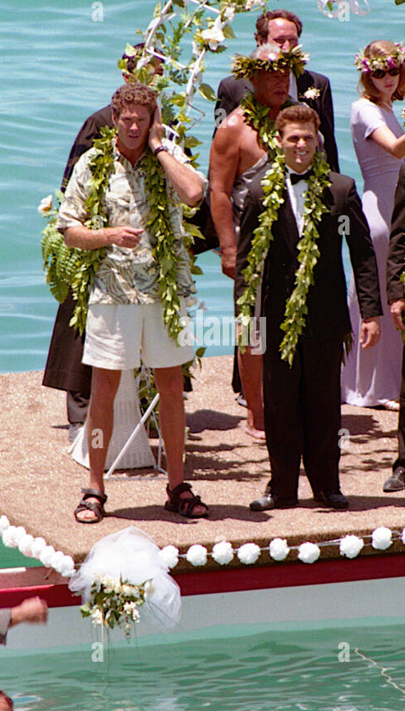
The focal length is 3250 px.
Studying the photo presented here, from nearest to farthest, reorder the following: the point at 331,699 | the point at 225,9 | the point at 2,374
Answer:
the point at 331,699, the point at 225,9, the point at 2,374

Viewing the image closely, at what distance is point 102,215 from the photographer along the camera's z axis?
41.9ft

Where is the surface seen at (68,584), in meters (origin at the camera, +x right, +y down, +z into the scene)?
(-0.51, 0.87, 12.34)

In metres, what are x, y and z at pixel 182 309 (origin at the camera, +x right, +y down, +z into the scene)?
(-0.08, -0.18, 12.90)

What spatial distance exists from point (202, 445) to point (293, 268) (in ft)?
8.35

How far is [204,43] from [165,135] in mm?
1051

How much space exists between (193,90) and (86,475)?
1.81 metres

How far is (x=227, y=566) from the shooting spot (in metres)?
12.6

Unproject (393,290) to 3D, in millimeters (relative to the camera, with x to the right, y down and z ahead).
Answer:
(786, -268, 13341)

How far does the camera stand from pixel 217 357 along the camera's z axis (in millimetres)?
18609

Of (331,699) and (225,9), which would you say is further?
(225,9)

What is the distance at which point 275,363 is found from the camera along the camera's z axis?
13038 millimetres

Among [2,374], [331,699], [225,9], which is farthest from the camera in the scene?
[2,374]

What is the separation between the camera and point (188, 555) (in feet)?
40.7

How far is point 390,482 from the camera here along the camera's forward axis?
45.5 ft

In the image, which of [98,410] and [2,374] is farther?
[2,374]

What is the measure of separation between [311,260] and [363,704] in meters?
1.91

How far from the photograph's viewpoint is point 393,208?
14.1 m

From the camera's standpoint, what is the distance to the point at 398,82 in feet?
50.7

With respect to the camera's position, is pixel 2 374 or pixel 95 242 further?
pixel 2 374

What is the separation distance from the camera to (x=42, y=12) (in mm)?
50229

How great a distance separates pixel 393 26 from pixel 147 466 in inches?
1421

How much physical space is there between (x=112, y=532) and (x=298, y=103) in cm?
248
